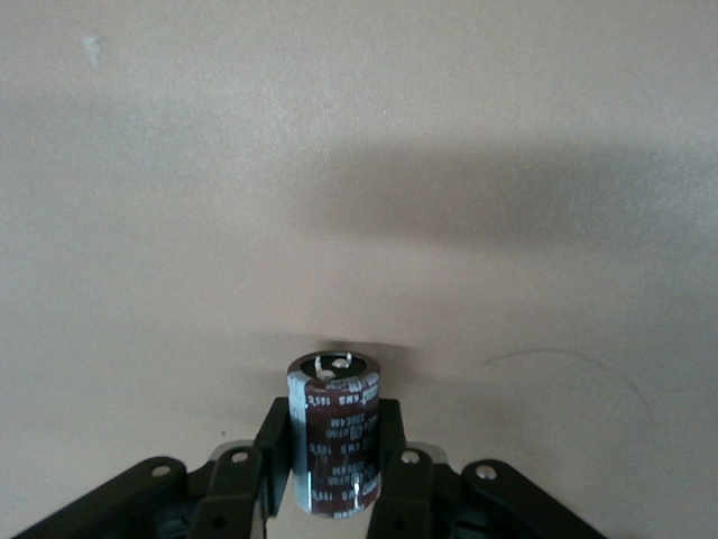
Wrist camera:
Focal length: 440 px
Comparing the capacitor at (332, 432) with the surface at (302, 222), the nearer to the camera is the capacitor at (332, 432).
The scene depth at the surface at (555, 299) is 0.15m.
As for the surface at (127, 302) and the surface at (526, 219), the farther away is the surface at (127, 302).
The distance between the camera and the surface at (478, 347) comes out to 0.16m.
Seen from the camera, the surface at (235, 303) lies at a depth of 0.17m.
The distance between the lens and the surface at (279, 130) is 0.15m.
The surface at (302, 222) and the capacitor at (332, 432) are 0.07m apart.
